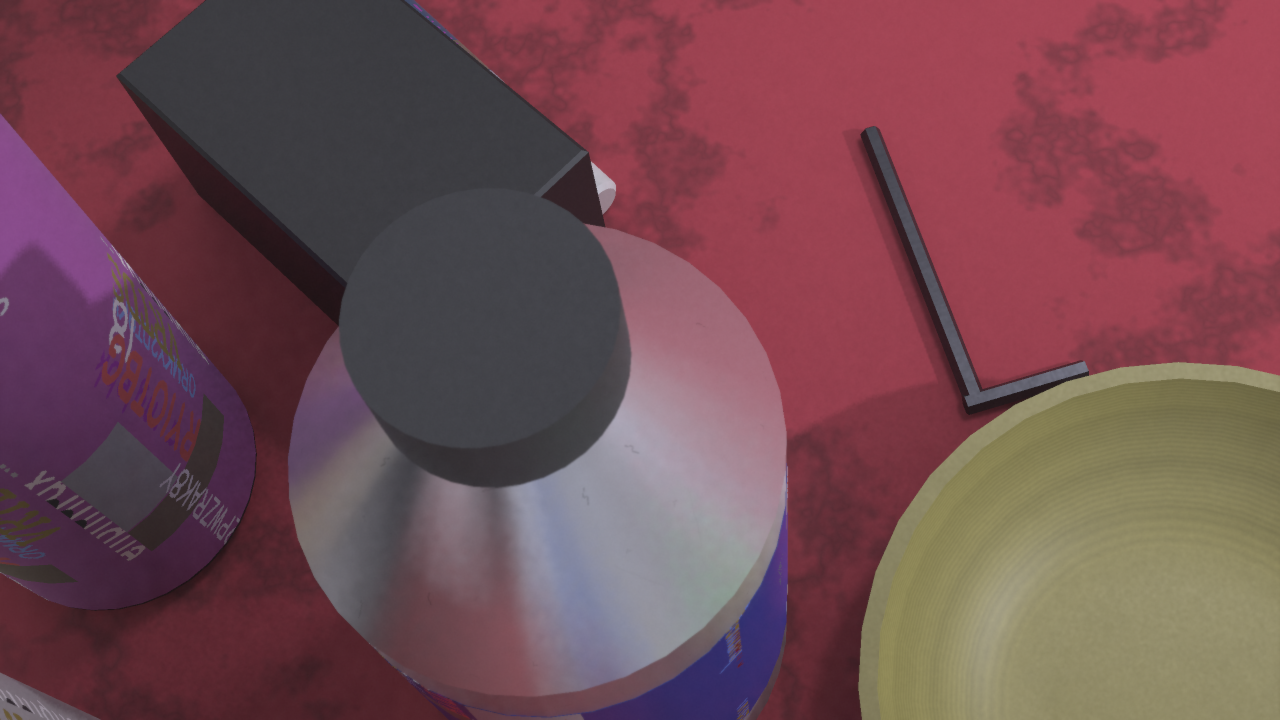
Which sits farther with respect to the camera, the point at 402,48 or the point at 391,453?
the point at 402,48

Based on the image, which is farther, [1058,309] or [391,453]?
[1058,309]

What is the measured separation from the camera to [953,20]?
340mm

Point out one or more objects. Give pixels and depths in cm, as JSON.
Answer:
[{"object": "block", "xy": [340, 127], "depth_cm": 28.7}]

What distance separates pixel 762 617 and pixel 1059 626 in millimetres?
79

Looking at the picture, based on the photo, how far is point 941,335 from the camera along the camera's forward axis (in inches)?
12.23

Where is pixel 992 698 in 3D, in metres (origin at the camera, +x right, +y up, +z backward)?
(0.060, -0.058, -0.282)

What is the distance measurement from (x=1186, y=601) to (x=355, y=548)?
0.518 ft

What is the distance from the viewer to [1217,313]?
0.31 m

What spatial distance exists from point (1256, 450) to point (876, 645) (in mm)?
77

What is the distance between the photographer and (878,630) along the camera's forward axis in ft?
0.88

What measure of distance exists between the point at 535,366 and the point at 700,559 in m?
0.04

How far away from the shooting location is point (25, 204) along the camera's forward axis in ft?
0.71

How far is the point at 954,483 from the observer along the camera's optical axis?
277mm

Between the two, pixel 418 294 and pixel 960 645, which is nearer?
pixel 418 294

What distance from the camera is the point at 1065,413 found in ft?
0.92

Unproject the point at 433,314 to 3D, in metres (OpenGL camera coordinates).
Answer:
(-0.022, 0.005, -0.173)

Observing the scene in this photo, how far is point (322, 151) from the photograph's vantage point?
0.937 feet
